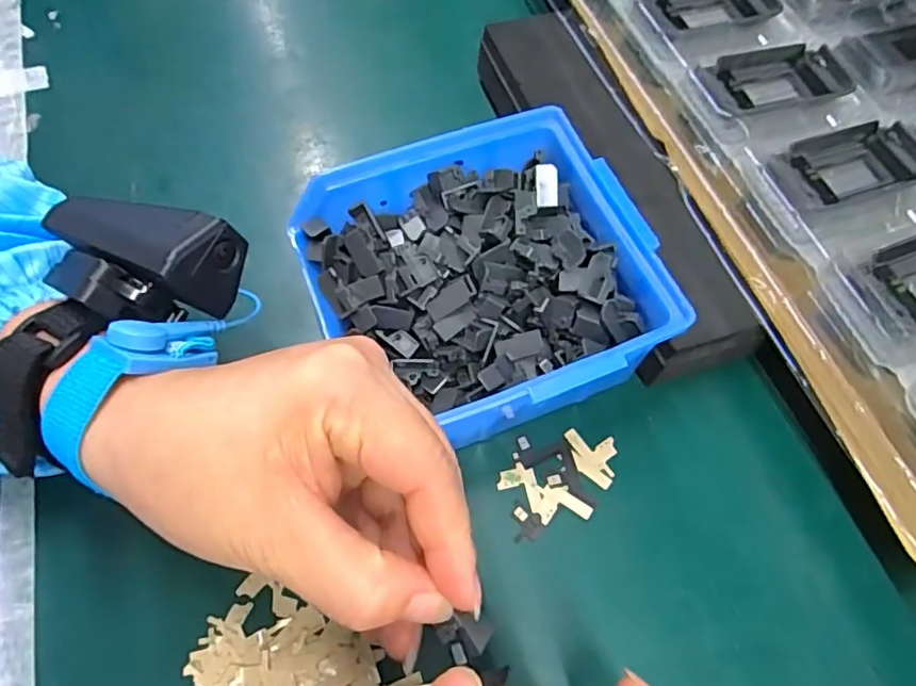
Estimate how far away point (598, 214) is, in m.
0.230
